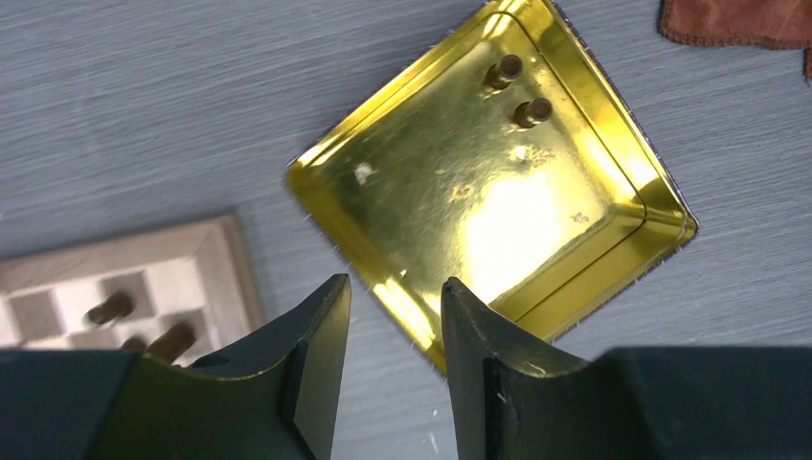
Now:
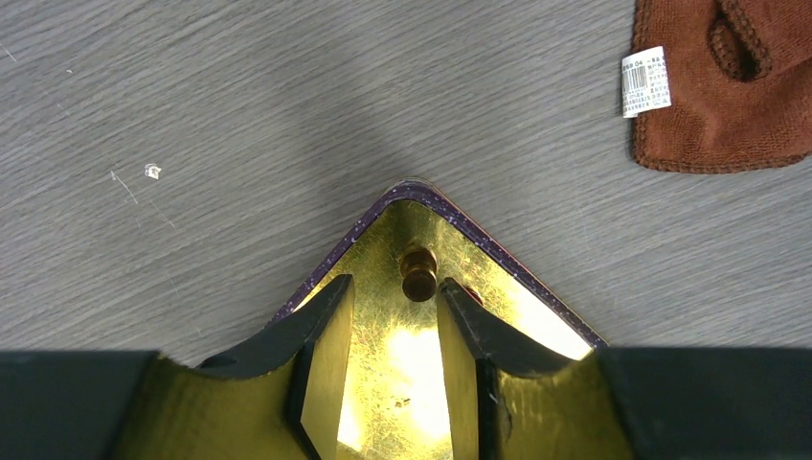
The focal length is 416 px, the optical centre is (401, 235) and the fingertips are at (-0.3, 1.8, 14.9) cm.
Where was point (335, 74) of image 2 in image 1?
out of view
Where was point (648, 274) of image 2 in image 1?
[655, 121]
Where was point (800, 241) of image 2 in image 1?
[760, 114]
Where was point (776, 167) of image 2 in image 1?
[753, 46]
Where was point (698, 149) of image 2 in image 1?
[704, 26]
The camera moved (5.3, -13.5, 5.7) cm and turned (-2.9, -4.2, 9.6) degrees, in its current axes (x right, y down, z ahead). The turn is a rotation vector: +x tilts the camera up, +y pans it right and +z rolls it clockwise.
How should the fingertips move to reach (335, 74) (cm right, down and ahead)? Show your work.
In image 1: out of view, so can't triangulate
Depth ~ 18.3 cm
Right of the camera = (x - centre x) * depth / focal length = (335 - 401) * 18.3 / 416 = -2.9 cm
Down from the camera = (y - centre y) * depth / focal length = (74 - 235) * 18.3 / 416 = -7.1 cm
Offset = (right, down, depth) - fingertips = (-2.9, -7.1, 18.3) - (-0.3, 1.8, 14.9) = (-2.6, -8.9, 3.4) cm
If I closed now, would that point be between the fingertips? no
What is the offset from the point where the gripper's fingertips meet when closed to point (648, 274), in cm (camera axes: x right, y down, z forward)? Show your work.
In image 1: (655, 121)
Lens distortion: small
With the camera's turn undone = (655, 121) rotated by (2.9, 4.2, -9.6) degrees = (678, 45)
Disparity in y = 45 - 274 = -229 px
Pixels from centre = 45 - 235 = -190 px
Depth = (focal length * move down - pixels from centre * move ahead) / disparity = (416 * (-13.5) - (-190) * 5.7) / (-229) = (-5616 - (-1083)) / (-229) = -4533 / (-229) = 19.8 cm
Right of the camera ~ 11.9 cm
Down from the camera ~ 1.9 cm
Offset = (right, down, depth) - fingertips = (11.9, 1.9, 19.8) - (-0.3, 1.8, 14.9) = (12.2, 0.1, 4.9) cm
If I closed now, would that point be between the fingertips? no
